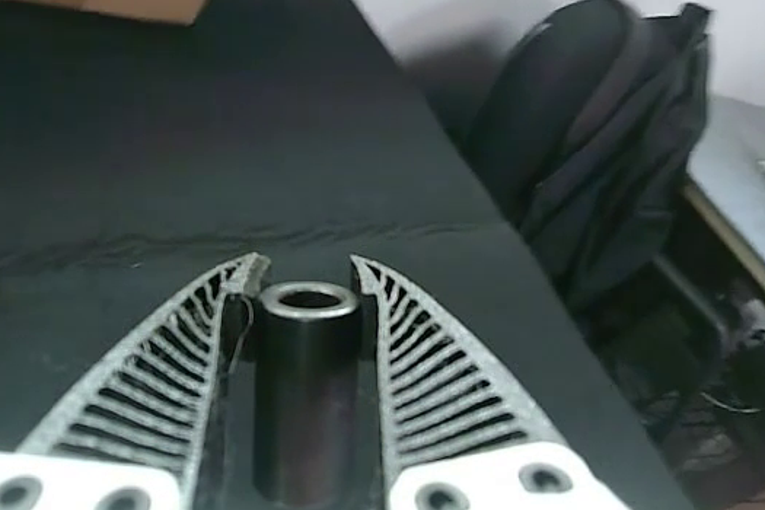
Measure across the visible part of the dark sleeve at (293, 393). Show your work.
Actual size ≈ 1.8 cm
Endpoints: (255, 392), (355, 397)
Size in the image = √((355 − 255)² + (397 − 392)²) = 100 px
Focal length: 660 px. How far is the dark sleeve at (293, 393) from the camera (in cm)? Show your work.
Distance = focal length × actual size ÷ size in the image = 660 × 1.8 ÷ 100 = 11.9 cm
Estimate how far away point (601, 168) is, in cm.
91.6
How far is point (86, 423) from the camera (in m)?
0.09
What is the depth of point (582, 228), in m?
0.95
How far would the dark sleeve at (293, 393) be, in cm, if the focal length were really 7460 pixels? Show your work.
Distance = focal length × actual size ÷ size in the image = 7460 × 1.8 ÷ 100 = 134.3 cm
